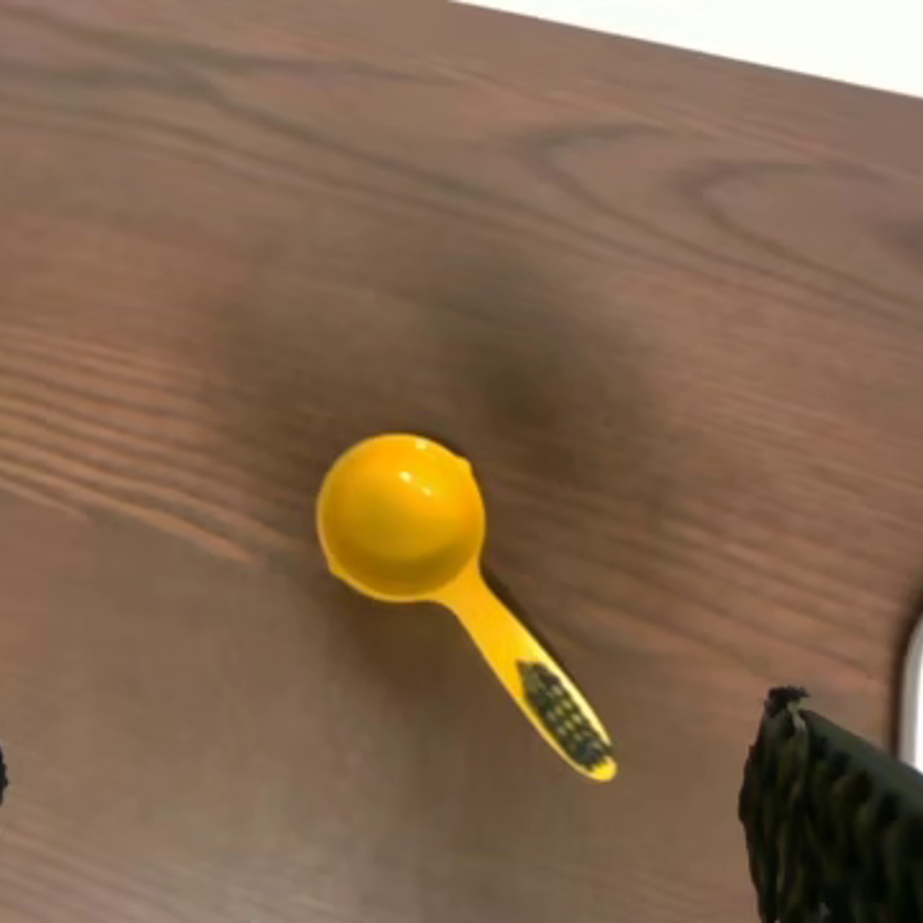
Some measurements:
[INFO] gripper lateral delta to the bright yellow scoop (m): right 0.008
